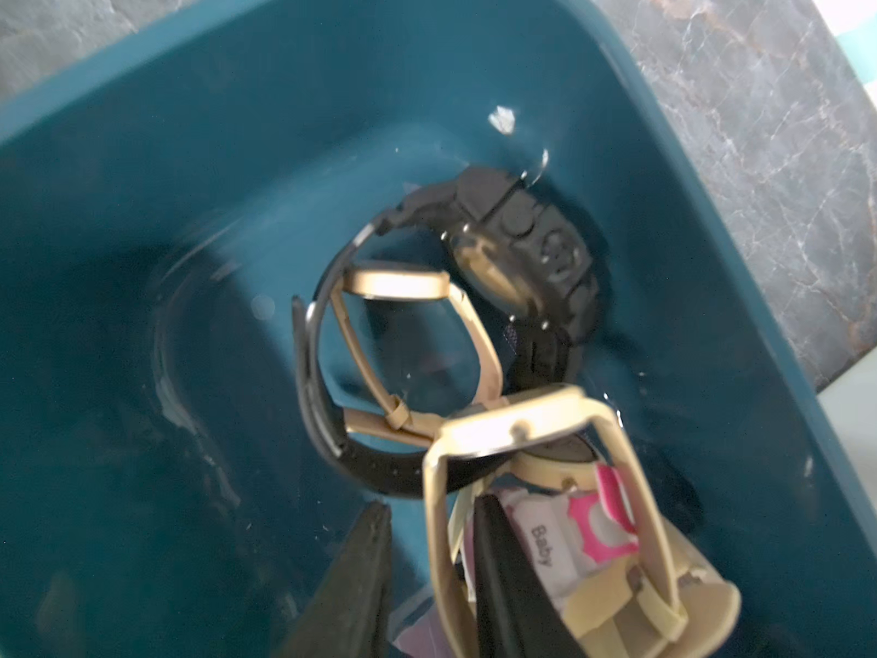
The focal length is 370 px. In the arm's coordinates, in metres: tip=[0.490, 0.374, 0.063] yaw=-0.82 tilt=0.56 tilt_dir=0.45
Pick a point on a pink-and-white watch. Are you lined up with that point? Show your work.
Pink-and-white watch: pixel (567, 530)
Spot straight below the gripper: (431, 531)
Offset right in the image ~ 0.030 m
Offset up in the image ~ 0.003 m
Image right, in the arm's axes = (cos(yaw), sin(yaw)) = (cos(-0.82), sin(-0.82)) = (0.682, -0.731)
Image up, in the arm's axes = (-sin(yaw), cos(yaw)) = (0.731, 0.682)
Move = offset right * image right + offset up * image up = 0.030 * (0.682, -0.731) + 0.003 * (0.731, 0.682) = (0.023, -0.020) m
New position = tip + move = (0.490, 0.374) + (0.023, -0.020) = (0.513, 0.354) m
Length of the move = sqrt(0.023**2 + (-0.020)**2) = 0.030 m
Lined up (within 0.02 m)? 0.030 >= 0.02, so no
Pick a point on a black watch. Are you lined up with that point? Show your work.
Black watch: pixel (531, 250)
Spot straight below the gripper: (431, 531)
Offset right in the image ~ 0.022 m
Offset up in the image ~ 0.067 m
Image right, in the arm's axes = (cos(yaw), sin(yaw)) = (cos(-0.82), sin(-0.82)) = (0.682, -0.731)
Image up, in the arm's axes = (-sin(yaw), cos(yaw)) = (0.731, 0.682)
Move = offset right * image right + offset up * image up = 0.022 * (0.682, -0.731) + 0.067 * (0.731, 0.682) = (0.064, 0.030) m
New position = tip + move = (0.490, 0.374) + (0.064, 0.030) = (0.554, 0.404) m
Length of the move = sqrt(0.064**2 + 0.030**2) = 0.071 m
Lined up (within 0.02 m)? 0.071 >= 0.02, so no
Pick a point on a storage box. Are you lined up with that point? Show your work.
Storage box: pixel (139, 171)
Spot straight below the gripper: (431, 531)
Offset right in the image ~ -0.074 m
Offset up in the image ~ 0.084 m
Image right, in the arm's axes = (cos(yaw), sin(yaw)) = (cos(-0.82), sin(-0.82)) = (0.682, -0.731)
Image up, in the arm's axes = (-sin(yaw), cos(yaw)) = (0.731, 0.682)
Move = offset right * image right + offset up * image up = -0.074 * (0.682, -0.731) + 0.084 * (0.731, 0.682) = (0.011, 0.111) m
New position = tip + move = (0.490, 0.374) + (0.011, 0.111) = (0.501, 0.485) m
Length of the move = sqrt(0.011**2 + 0.111**2) = 0.112 m
Lined up (within 0.02 m)? 0.112 >= 0.02, so no
